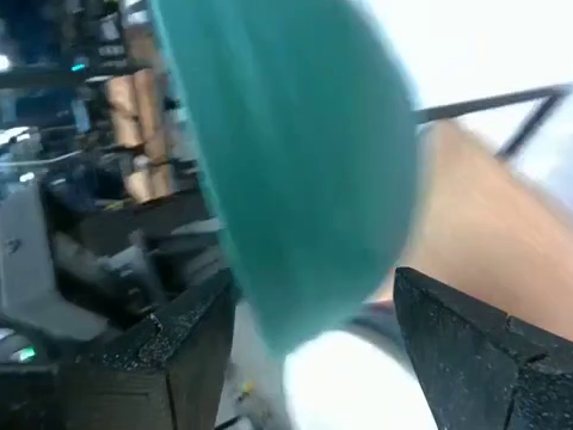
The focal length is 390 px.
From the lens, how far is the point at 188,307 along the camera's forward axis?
78 millimetres

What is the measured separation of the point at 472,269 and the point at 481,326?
196mm

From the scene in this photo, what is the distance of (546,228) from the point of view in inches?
8.05

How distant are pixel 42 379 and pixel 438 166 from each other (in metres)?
0.253

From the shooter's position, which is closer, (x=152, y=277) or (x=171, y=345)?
(x=171, y=345)

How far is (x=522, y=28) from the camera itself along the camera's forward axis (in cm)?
33.8

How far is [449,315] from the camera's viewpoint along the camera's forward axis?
0.255 ft

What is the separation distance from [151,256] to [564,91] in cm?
34.6

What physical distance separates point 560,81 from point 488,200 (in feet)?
0.574

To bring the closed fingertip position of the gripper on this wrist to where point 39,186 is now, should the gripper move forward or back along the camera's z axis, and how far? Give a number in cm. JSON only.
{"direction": "forward", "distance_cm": 3.3}

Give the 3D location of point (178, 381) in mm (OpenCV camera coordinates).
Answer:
(-18, 27, 63)

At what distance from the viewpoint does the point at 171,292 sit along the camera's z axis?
18.0cm

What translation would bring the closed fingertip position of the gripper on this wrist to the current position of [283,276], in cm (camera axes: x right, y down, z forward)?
(-0.9, -0.2, 0.4)

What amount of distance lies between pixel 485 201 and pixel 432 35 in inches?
10.26

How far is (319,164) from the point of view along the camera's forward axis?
11.2 centimetres

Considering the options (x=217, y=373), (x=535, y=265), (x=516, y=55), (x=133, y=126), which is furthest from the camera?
(x=133, y=126)

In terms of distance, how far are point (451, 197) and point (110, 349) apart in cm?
23.3

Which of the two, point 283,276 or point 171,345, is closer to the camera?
point 171,345

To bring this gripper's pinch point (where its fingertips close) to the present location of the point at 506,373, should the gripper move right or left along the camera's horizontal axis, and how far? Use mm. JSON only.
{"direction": "right", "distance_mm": 27}

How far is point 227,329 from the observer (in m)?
0.094

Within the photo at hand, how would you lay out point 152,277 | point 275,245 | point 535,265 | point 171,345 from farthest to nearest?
point 535,265, point 152,277, point 275,245, point 171,345

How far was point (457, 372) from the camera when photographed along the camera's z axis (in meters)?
0.075

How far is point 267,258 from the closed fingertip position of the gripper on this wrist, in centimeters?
1.6

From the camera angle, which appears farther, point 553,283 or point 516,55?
point 516,55

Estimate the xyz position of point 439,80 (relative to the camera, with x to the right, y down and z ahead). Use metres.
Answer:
(0.164, -0.144, 0.418)

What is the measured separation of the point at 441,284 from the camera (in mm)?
93

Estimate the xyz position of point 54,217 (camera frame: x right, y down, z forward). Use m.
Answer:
(-0.085, 0.001, 0.140)
